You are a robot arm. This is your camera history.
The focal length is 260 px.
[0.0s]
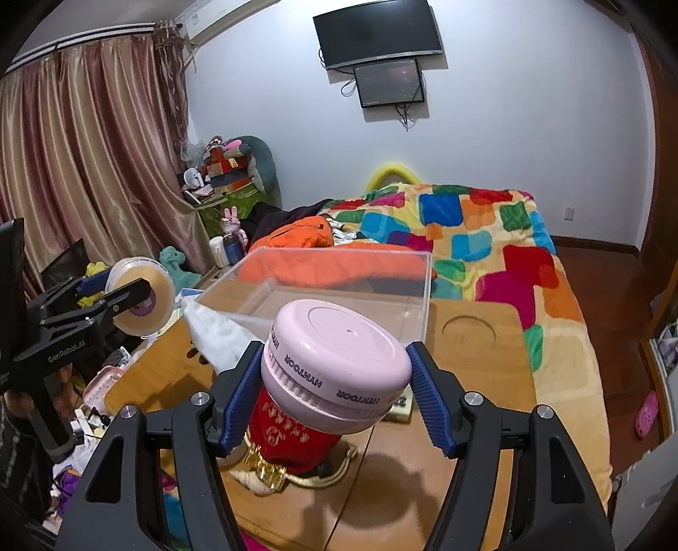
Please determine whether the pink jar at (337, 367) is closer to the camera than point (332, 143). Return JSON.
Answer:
{"estimate": true}
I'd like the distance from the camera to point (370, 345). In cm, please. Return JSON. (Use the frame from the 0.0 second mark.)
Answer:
{"estimate_cm": 10.1}
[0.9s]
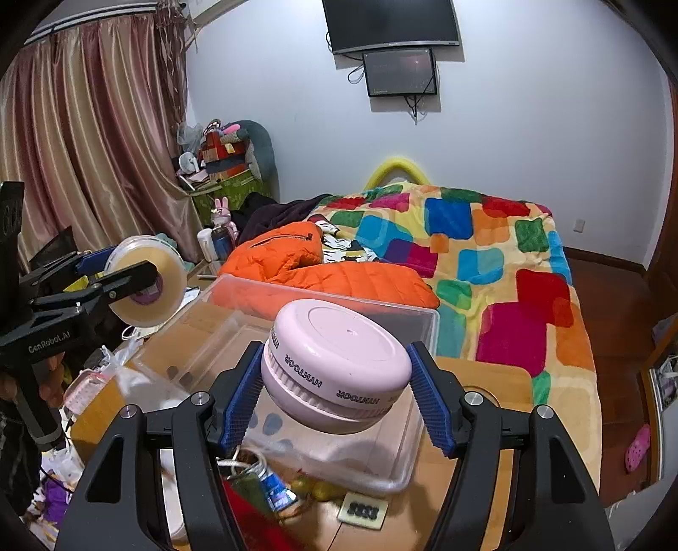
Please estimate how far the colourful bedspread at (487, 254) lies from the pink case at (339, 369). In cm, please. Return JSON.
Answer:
{"estimate_cm": 63.6}
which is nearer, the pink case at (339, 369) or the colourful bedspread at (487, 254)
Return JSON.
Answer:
{"estimate": "pink case"}
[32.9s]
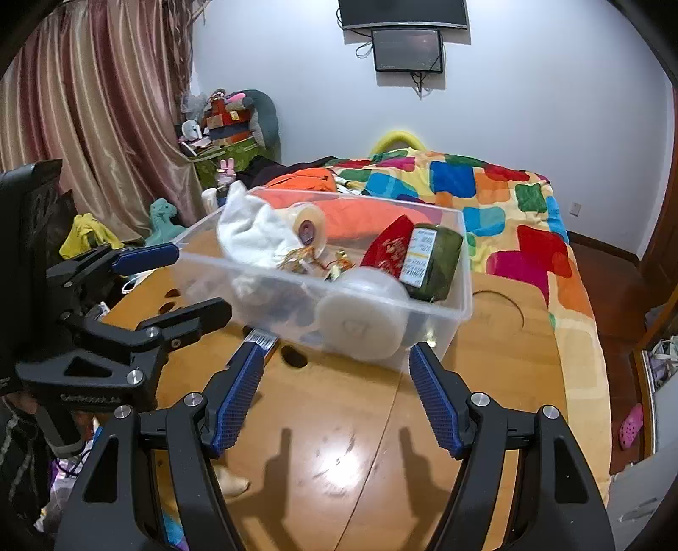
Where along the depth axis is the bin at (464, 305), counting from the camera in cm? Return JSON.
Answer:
{"estimate_cm": 13.7}
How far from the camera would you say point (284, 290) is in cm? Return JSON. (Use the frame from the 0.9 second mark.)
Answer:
{"estimate_cm": 28.2}
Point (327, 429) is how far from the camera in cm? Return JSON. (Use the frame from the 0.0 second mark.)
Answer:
{"estimate_cm": 8.7}
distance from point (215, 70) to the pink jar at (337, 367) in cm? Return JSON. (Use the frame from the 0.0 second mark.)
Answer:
{"estimate_cm": 242.7}
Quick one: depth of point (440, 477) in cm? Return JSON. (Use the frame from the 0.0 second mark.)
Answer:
{"estimate_cm": 15.1}
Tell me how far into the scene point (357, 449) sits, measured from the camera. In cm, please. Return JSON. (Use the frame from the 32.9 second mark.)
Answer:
{"estimate_cm": 14.3}
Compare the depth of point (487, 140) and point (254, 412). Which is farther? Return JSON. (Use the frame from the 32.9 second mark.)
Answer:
{"estimate": "point (487, 140)"}
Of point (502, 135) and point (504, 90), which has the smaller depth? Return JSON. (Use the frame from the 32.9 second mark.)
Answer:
{"estimate": "point (504, 90)"}
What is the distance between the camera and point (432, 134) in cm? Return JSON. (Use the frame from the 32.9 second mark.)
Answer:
{"estimate_cm": 135.8}
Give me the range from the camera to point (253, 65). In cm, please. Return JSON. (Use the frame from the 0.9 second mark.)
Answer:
{"estimate_cm": 131.4}
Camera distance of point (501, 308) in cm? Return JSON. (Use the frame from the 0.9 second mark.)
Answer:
{"estimate_cm": 45.1}
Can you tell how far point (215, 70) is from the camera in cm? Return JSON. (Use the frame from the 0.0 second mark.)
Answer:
{"estimate_cm": 145.2}
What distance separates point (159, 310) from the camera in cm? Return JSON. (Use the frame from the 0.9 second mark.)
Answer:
{"estimate_cm": 16.2}
